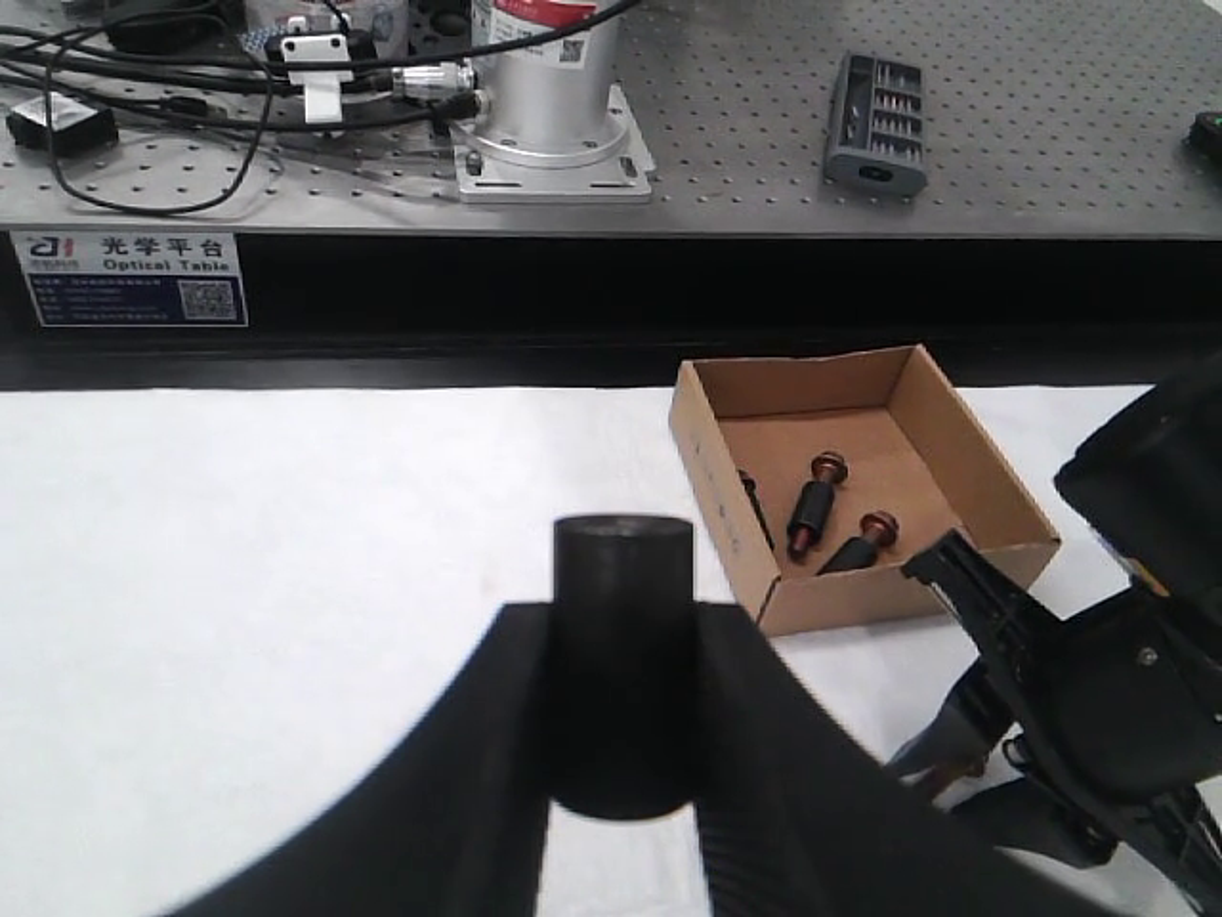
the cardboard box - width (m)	0.158
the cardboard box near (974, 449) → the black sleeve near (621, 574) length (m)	0.439
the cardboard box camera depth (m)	0.501
